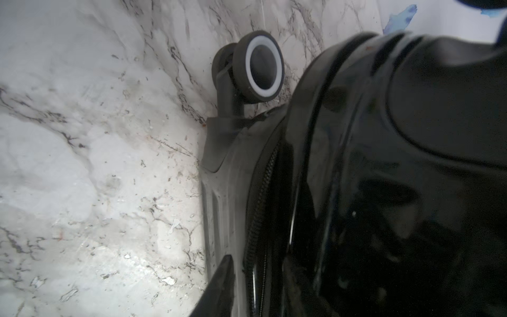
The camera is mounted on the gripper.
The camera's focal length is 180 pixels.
Tell me the gap between the fingertips and the white-rimmed wheel at (254, 64).
=> 0.131 m.
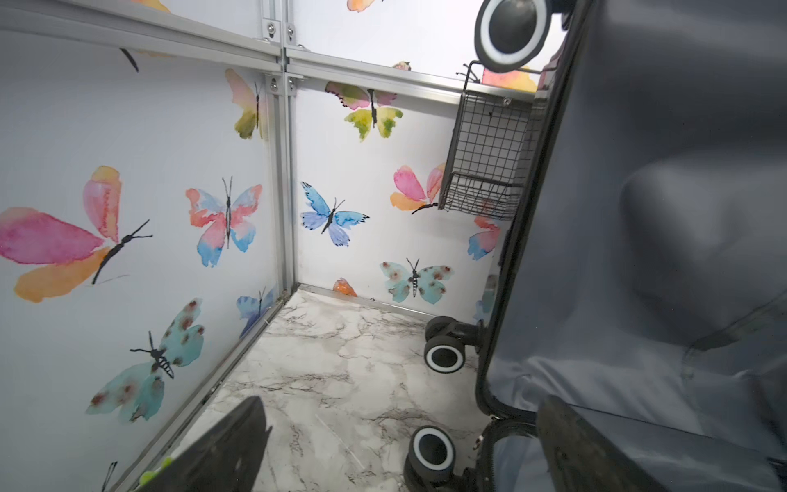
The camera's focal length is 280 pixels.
Tell me the gap between the fingertips and the white-rimmed wheel at (444, 349).
=> 0.277 m.
